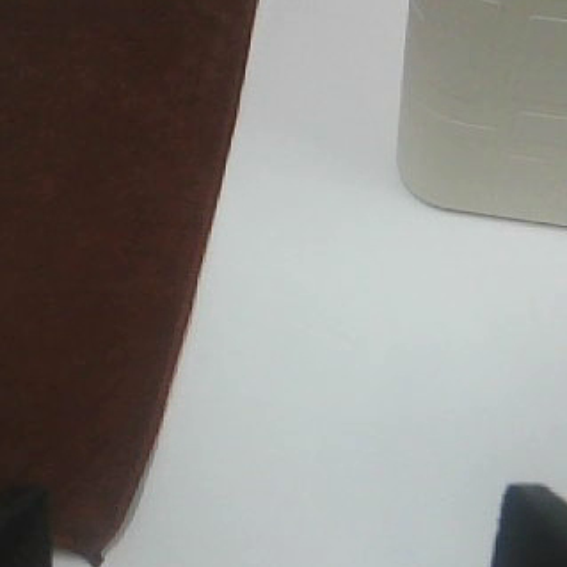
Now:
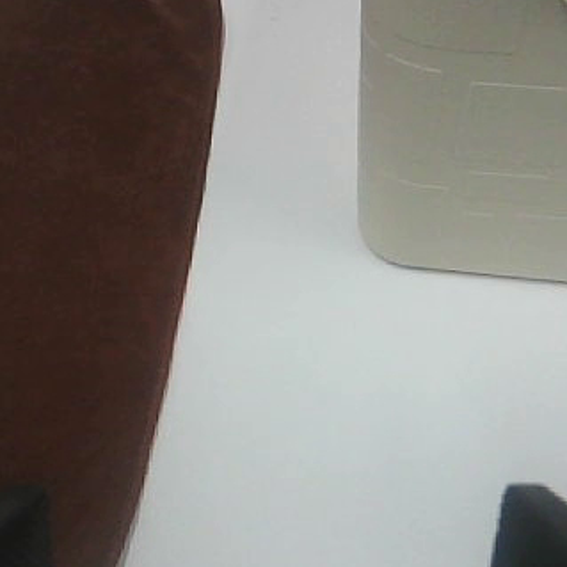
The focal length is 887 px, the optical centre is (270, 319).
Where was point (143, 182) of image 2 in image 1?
[173, 105]
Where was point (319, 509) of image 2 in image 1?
[338, 457]
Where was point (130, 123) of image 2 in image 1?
[163, 41]
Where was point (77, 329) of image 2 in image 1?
[100, 258]
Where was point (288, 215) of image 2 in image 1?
[324, 148]
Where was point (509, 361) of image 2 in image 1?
[545, 314]
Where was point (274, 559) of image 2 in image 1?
[291, 505]
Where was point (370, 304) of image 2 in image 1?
[404, 247]
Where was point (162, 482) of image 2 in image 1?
[181, 421]
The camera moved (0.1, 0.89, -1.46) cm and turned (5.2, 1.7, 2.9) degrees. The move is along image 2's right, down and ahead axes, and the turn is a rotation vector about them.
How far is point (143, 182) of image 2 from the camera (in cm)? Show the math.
Match in image 1: (173, 105)
Lens distortion: small
Corrected for the turn = (173, 105) rotated by (-5.2, -1.7, -2.9) degrees = (140, 194)
Disparity in y = 194 - 182 = 12 px
Pixels from centre = 194 - 319 = -125 px
Depth = (focal length * move down - pixels from centre * move ahead) / disparity = (887 * 0.89 - (-125) * (-1.46)) / 12 = (789.43 - 182.5) / 12 = 606.93 / 12 = 50.6 cm
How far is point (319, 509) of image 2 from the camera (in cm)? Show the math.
Match in image 1: (338, 457)
Lens distortion: small
Corrected for the turn = (338, 457) rotated by (-5.2, -1.7, -2.9) degrees = (322, 537)
Disparity in y = 537 - 509 = 28 px
Pixels from centre = 537 - 319 = 218 px
Depth = (focal length * move down - pixels from centre * move ahead) / disparity = (887 * 0.89 - 218 * (-1.46)) / 28 = (789.43 - (-318.28)) / 28 = 1107.71 / 28 = 39.6 cm
